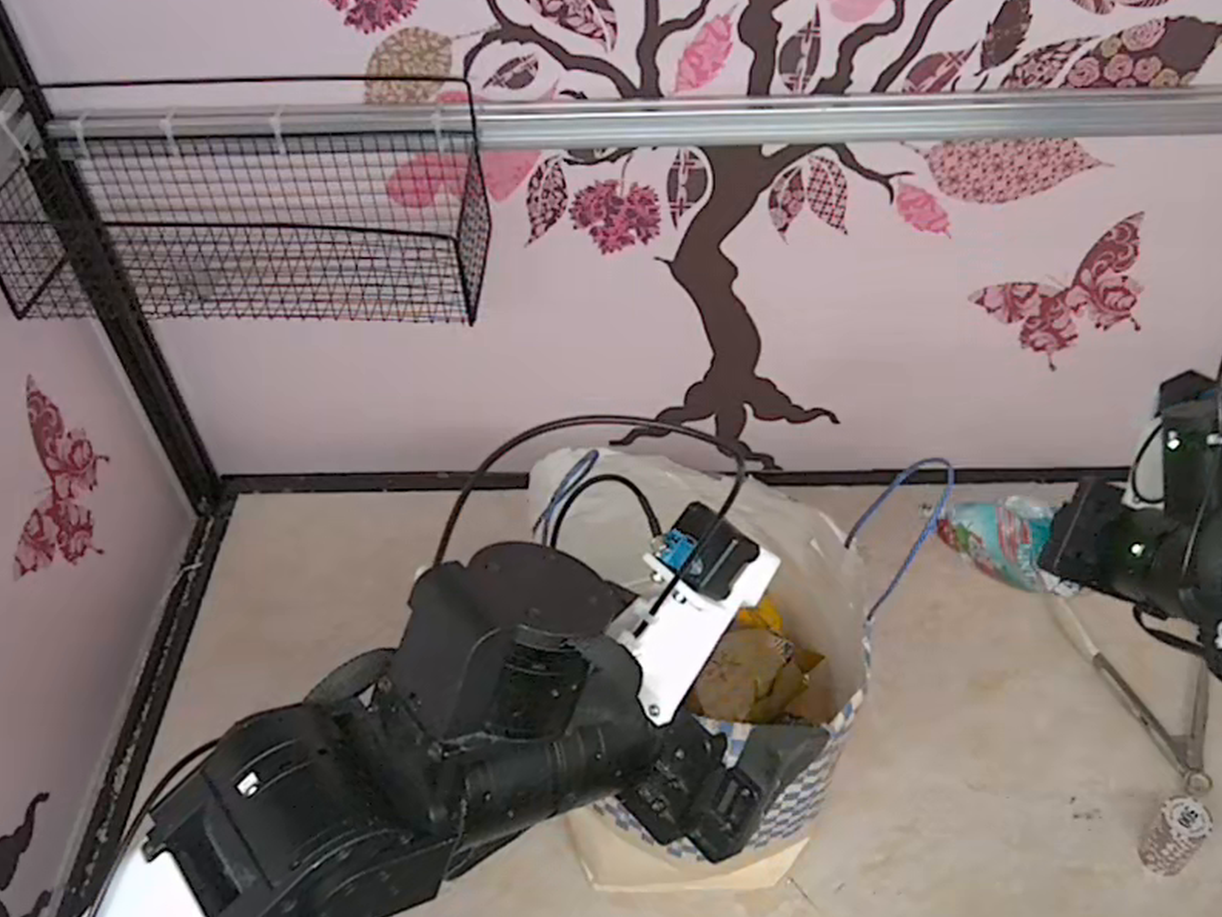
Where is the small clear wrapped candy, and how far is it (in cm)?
(1184, 822), 90.2 cm
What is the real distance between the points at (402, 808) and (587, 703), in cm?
9.3
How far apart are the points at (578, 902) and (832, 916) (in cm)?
21.3
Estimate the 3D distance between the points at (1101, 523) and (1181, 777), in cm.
40.1
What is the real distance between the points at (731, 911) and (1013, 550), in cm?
37.9
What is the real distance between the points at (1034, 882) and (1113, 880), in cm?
6.5
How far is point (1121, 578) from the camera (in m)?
0.68
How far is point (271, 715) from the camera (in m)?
0.41
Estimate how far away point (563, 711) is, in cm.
42.4
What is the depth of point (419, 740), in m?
0.41
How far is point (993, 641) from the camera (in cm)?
109.6
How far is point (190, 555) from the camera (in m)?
1.25
